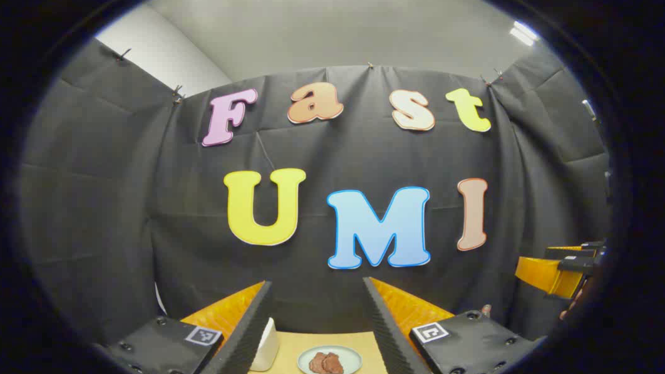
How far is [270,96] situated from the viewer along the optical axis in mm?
863

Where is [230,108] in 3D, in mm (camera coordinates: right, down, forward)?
(-515, -469, 864)

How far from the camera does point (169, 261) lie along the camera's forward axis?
0.668 meters

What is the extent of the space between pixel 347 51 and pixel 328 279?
2388mm

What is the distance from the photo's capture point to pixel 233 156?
79.2cm

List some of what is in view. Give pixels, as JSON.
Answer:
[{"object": "small round plate", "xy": [329, 363]}, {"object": "wooden table", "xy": [287, 349]}]

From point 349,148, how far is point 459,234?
542 mm

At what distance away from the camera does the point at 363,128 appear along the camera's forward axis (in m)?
0.751

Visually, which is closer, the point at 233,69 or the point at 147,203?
the point at 147,203

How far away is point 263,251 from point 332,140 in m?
0.555

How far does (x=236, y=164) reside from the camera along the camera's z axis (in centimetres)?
78.1

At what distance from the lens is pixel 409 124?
712mm

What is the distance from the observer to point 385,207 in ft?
2.210

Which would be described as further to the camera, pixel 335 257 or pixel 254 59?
pixel 254 59

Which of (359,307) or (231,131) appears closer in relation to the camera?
(359,307)

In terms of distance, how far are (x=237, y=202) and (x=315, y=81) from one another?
0.741m

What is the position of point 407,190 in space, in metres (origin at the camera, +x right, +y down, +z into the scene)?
(0.262, 0.010, 0.664)

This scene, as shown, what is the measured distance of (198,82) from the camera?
1.460 m
